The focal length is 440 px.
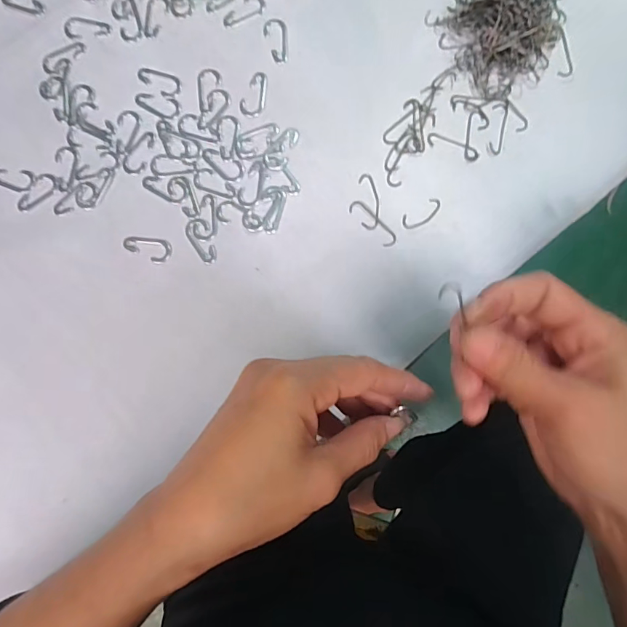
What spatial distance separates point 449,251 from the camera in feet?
1.116

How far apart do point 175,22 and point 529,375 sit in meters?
0.385

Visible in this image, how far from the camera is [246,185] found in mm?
360

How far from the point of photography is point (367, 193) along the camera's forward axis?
0.353 m

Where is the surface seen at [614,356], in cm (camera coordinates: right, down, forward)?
(12.5, 1.8, 17.8)

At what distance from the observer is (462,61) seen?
0.362 m

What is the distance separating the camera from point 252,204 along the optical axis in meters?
0.357

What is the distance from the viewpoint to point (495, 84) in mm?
359

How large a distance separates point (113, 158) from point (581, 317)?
13.71 inches

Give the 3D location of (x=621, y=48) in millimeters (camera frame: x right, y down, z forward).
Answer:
(251, -214, 369)

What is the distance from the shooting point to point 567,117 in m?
0.356

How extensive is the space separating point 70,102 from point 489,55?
33.1cm

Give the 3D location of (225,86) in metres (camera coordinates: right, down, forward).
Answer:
(-0.068, -0.178, 0.372)

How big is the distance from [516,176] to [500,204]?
2.7 cm

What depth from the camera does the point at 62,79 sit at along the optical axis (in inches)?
14.99

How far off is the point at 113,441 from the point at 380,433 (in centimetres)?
22.8

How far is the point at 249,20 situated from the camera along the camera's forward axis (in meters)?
0.382

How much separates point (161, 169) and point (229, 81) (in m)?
0.088
